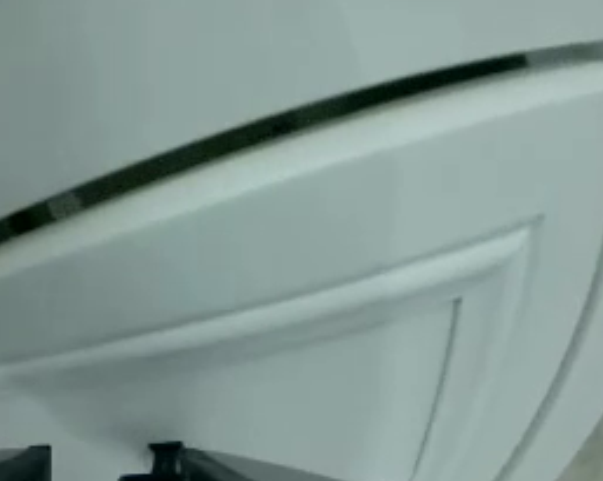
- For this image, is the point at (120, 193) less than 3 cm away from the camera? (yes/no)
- no
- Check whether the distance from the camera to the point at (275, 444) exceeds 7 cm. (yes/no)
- yes
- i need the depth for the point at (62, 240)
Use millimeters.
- Measured from the camera, the point at (62, 240) is 62 mm away.
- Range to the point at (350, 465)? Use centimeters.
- The point at (350, 465) has a depth from the camera of 14.1 cm.
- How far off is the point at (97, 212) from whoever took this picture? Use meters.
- Relative to the camera, the point at (97, 212) sits at a depth of 0.064 m.
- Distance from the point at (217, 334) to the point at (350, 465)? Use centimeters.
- The distance of the point at (350, 465) from the point at (217, 334) is about 9.9 cm.
